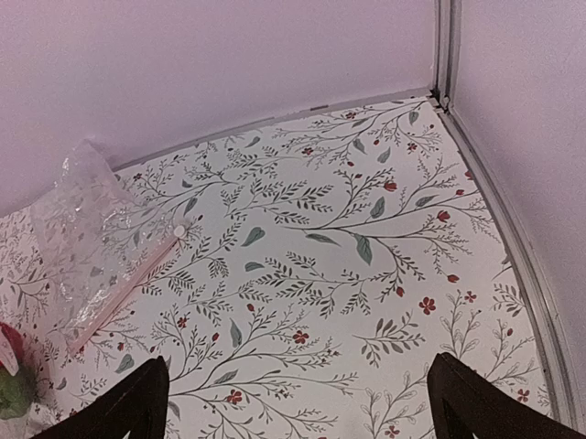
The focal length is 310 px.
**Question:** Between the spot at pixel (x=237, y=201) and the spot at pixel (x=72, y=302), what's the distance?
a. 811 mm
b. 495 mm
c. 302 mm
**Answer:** c

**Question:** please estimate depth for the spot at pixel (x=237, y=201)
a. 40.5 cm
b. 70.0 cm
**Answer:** a

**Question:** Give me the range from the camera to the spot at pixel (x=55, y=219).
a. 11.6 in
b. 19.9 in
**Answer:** b

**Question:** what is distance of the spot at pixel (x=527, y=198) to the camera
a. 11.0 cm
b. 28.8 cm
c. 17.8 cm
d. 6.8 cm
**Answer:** b

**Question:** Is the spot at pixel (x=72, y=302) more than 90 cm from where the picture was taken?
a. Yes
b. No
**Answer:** b

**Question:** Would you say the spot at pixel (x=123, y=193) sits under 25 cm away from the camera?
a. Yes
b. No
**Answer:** b

